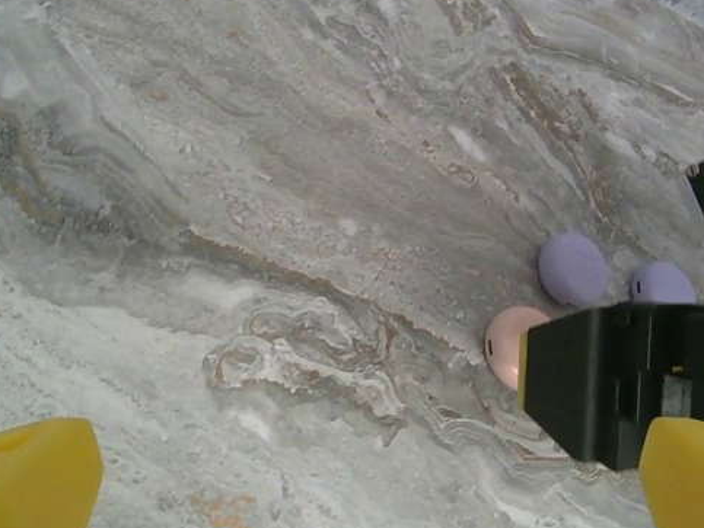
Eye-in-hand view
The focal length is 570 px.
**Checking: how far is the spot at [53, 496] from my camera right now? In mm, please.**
84

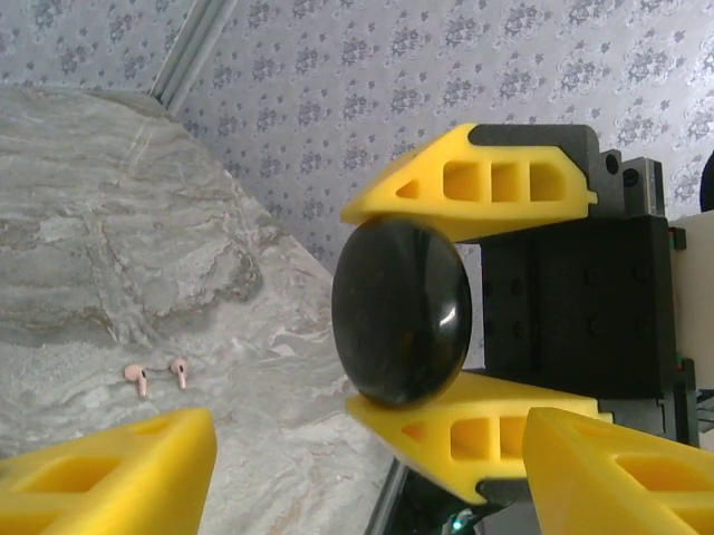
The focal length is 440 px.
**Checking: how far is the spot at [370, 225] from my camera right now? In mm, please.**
110

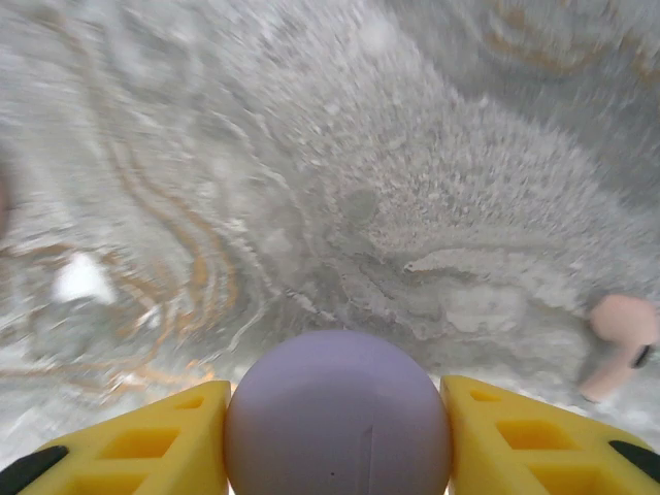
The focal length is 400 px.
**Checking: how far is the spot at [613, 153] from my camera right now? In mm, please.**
122

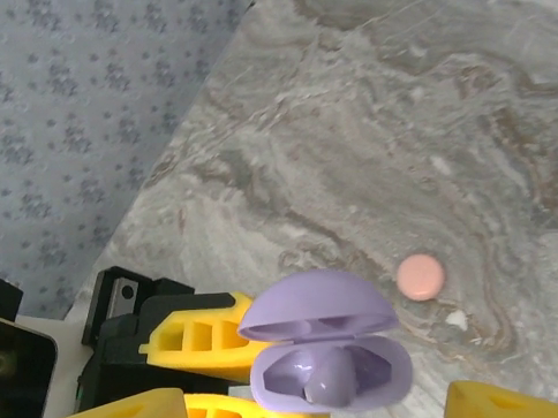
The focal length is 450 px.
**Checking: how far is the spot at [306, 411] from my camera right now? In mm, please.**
127

